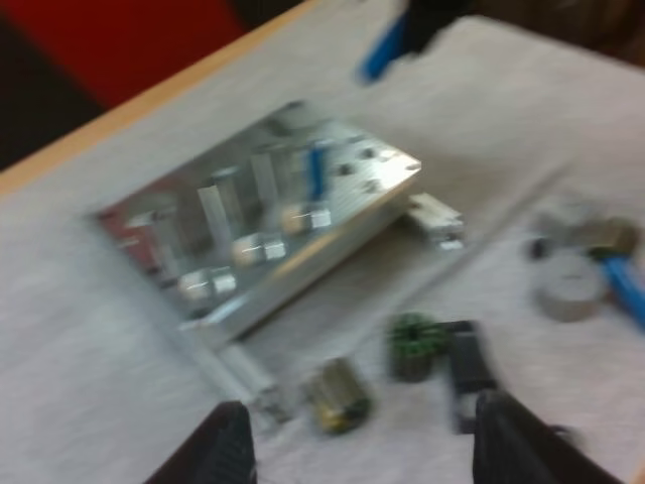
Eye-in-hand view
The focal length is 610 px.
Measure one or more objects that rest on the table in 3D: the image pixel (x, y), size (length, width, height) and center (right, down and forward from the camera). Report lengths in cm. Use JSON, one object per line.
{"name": "green round part", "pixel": [415, 340], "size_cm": [4.0, 3.8, 3.9], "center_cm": [7.0, 8.2, 45.0]}
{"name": "black plastic part", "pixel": [470, 374], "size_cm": [8.2, 3.3, 1.5], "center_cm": [10.9, 9.7, 44.4]}
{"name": "grey metal cylinder", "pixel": [568, 286], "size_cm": [4.9, 4.7, 2.8], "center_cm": [19.1, 3.9, 47.6]}
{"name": "silver metal block", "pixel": [272, 208], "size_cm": [23.7, 17.4, 9.3], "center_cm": [-5.3, -3.5, 54.9]}

